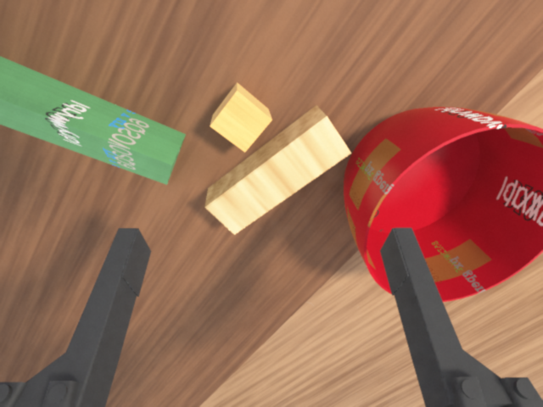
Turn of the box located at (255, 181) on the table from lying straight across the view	37°
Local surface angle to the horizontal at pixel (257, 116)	0°
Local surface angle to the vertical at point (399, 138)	5°
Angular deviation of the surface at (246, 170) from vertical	0°
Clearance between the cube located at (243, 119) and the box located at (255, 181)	1 cm
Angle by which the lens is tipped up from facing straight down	31°
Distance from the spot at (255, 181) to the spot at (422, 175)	11 cm
